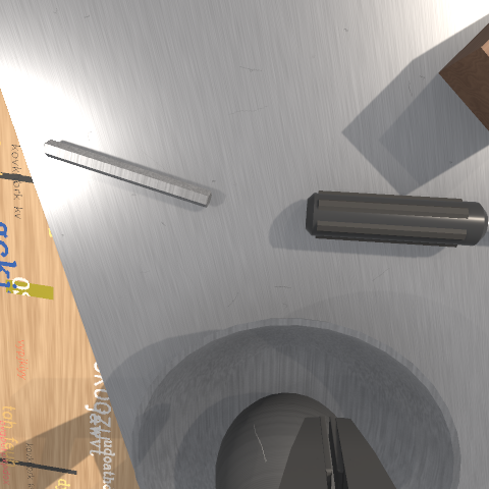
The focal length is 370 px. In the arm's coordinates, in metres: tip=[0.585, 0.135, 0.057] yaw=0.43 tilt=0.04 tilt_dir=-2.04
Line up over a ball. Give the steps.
Ball: pixel (264, 441)
Where the gripper would land: (319, 327)
Offset right in the image ≈ -0.022 m
Offset up in the image ≈ -0.046 m
Image right, in the arm's axes = (cos(yaw), sin(yaw)) = (cos(0.43), sin(0.43)) = (0.909, 0.417)
Image up, in the arm's axes = (-sin(yaw), cos(yaw)) = (-0.417, 0.909)
Move = offset right * image right + offset up * image up = -0.022 * (0.909, 0.417) + (-0.046) * (-0.417, 0.909) = (-0.001, -0.051) m
Goal = tip + move = (0.585, 0.135) + (-0.001, -0.051) = (0.584, 0.084) m
Distance to move = sqrt((-0.001)^2 + (-0.051)^2) = 0.051 m
Lined up before moving (within 0.02 m)? 0.051 >= 0.02, so no
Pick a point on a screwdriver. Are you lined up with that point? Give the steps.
Screwdriver: pixel (418, 220)
Where the gripper would land: (319, 327)
Offset right in the image ≈ 0.042 m
Offset up in the image ≈ 0.043 m
Image right, in the arm's axes = (cos(yaw), sin(yaw)) = (cos(0.43), sin(0.43)) = (0.909, 0.417)
Image up, in the arm's axes = (-sin(yaw), cos(yaw)) = (-0.417, 0.909)
Move = offset right * image right + offset up * image up = 0.042 * (0.909, 0.417) + 0.043 * (-0.417, 0.909) = (0.020, 0.057) m
Goal = tip + move = (0.585, 0.135) + (0.020, 0.057) = (0.605, 0.192) m
Distance to move = sqrt(0.020^2 + 0.057^2) = 0.060 m
Lined up (within 0.02 m)? 0.060 >= 0.02, so no
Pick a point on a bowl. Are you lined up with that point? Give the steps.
Bowl: pixel (300, 365)
Where the gripper would land: (319, 327)
Offset right in the image ≈ -0.008 m
Offset up in the image ≈ -0.040 m
Image right, in the arm's axes = (cos(yaw), sin(yaw)) = (cos(0.43), sin(0.43)) = (0.909, 0.417)
Image up, in the arm's axes = (-sin(yaw), cos(yaw)) = (-0.417, 0.909)
Move = offset right * image right + offset up * image up = -0.008 * (0.909, 0.417) + (-0.040) * (-0.417, 0.909) = (0.009, -0.040) m
Goal = tip + move = (0.585, 0.135) + (0.009, -0.040) = (0.594, 0.095) m
Distance to move = sqrt(0.009^2 + (-0.040)^2) = 0.041 m
Lined up (within 0.02 m)? 0.041 >= 0.02, so no
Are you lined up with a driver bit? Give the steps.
Driver bit: pixel (127, 172)
Where the gripper would land: (319, 327)
Offset right in the image ≈ -0.092 m
Offset up in the image ≈ 0.061 m
Image right, in the arm's axes = (cos(yaw), sin(yaw)) = (cos(0.43), sin(0.43)) = (0.909, 0.417)
Image up, in the arm's axes = (-sin(yaw), cos(yaw)) = (-0.417, 0.909)
Move = offset right * image right + offset up * image up = -0.092 * (0.909, 0.417) + 0.061 * (-0.417, 0.909) = (-0.109, 0.017) m
Goal = tip + move = (0.585, 0.135) + (-0.109, 0.017) = (0.476, 0.152) m
Distance to move = sqrt((-0.109)^2 + 0.017^2) = 0.110 m
Lined up (within 0.02 m)? 0.110 >= 0.02, so no
